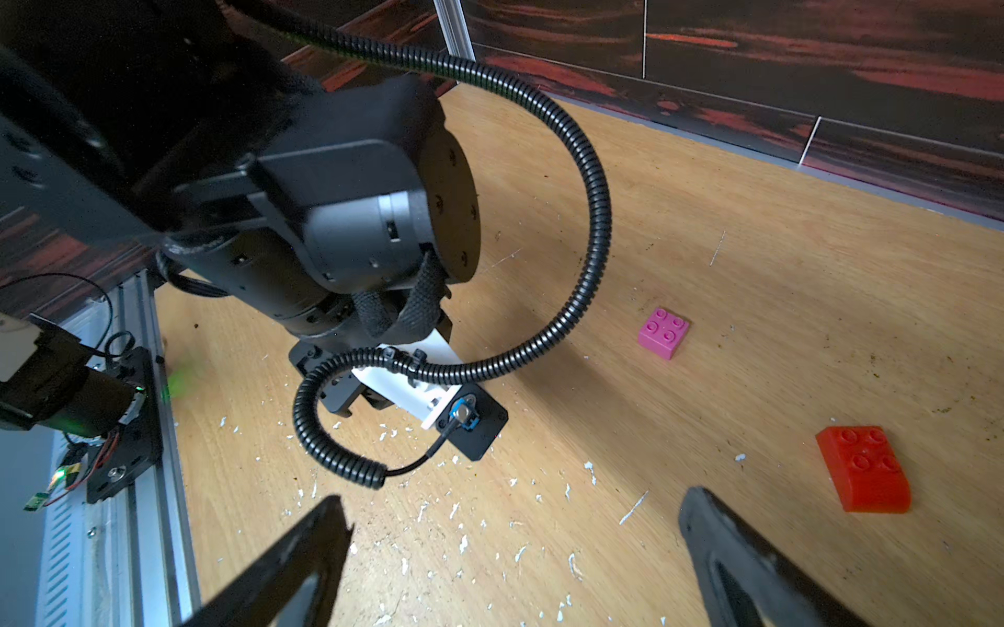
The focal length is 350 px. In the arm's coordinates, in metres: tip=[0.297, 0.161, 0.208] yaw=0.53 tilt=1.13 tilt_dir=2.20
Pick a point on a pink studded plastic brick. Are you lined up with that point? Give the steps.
Pink studded plastic brick: at (660, 336)
Going straight down, the gripper lands at: (565, 565)
Gap right in the image: about 0.101 m
Gap up in the image: about 0.154 m
Image right, in the arm's axes = (cos(yaw), sin(yaw)) = (cos(0.53), sin(0.53)) = (0.863, 0.506)
Image up, in the arm's axes = (-sin(yaw), cos(yaw)) = (-0.506, 0.863)
Move = gap right * image right + gap up * image up = 0.101 * (0.863, 0.506) + 0.154 * (-0.506, 0.863) = (0.009, 0.184) m
Target = tip + move = (0.297, 0.161) + (0.009, 0.184) = (0.306, 0.345) m
Distance to move = sqrt(0.009^2 + 0.184^2) = 0.184 m
Lined up (within 0.02 m)? 0.184 >= 0.02, so no
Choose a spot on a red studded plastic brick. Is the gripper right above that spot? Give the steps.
Red studded plastic brick: at (869, 479)
Going straight down, the gripper lands at: (565, 565)
Gap right in the image: about 0.198 m
Gap up in the image: about 0.039 m
Image right, in the arm's axes = (cos(yaw), sin(yaw)) = (cos(0.53), sin(0.53)) = (0.863, 0.506)
Image up, in the arm's axes = (-sin(yaw), cos(yaw)) = (-0.506, 0.863)
Move = gap right * image right + gap up * image up = 0.198 * (0.863, 0.506) + 0.039 * (-0.506, 0.863) = (0.151, 0.134) m
Target = tip + move = (0.297, 0.161) + (0.151, 0.134) = (0.448, 0.295) m
Distance to move = sqrt(0.151^2 + 0.134^2) = 0.202 m
Lined up (within 0.02 m)? 0.202 >= 0.02, so no
